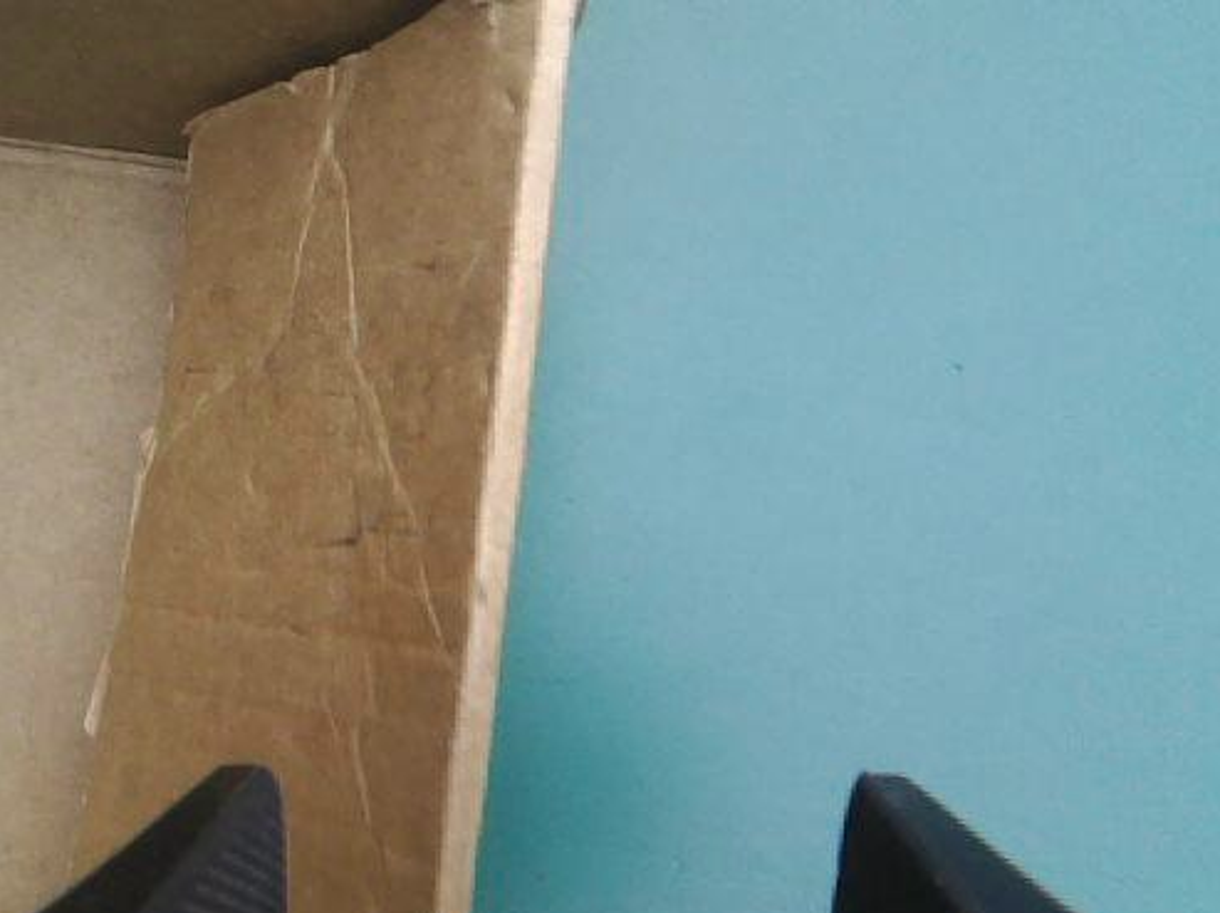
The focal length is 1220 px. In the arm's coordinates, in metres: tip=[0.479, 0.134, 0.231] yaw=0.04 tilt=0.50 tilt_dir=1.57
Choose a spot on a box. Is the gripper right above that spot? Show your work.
Box: at (8, 674)
Where the gripper would land: (534, 778)
Gap right in the image ≈ -0.108 m
Gap up in the image ≈ 0.020 m
Image right, in the arm's axes = (cos(yaw), sin(yaw)) = (cos(0.04), sin(0.04)) = (0.999, 0.040)
Image up, in the arm's axes = (-sin(yaw), cos(yaw)) = (-0.040, 0.999)
Move = gap right × image right + gap up × image up = -0.108 × (0.999, 0.040) + 0.020 × (-0.040, 0.999) = (-0.109, 0.016) m
Target = tip + move = (0.479, 0.134) + (-0.109, 0.016) = (0.370, 0.150) m
Length of the move = √((-0.109)² + 0.016²) = 0.110 m
Lined up (within 0.02 m)? 0.110 ≥ 0.02, so no
